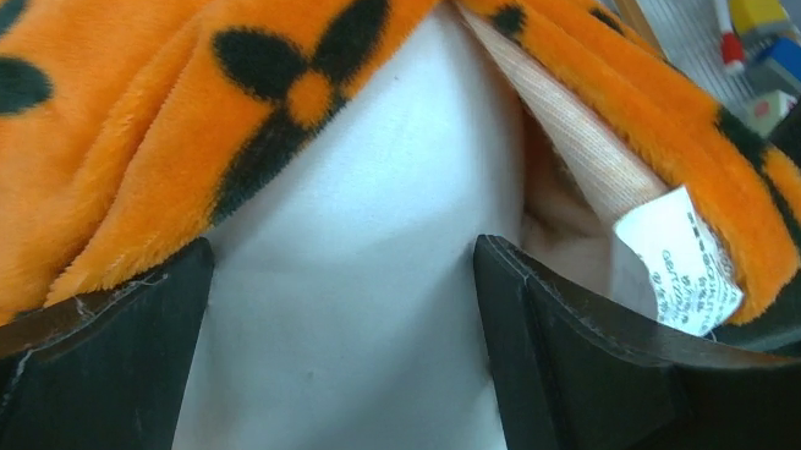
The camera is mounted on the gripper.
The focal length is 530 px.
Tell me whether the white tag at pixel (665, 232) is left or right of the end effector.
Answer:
Right, that's it.
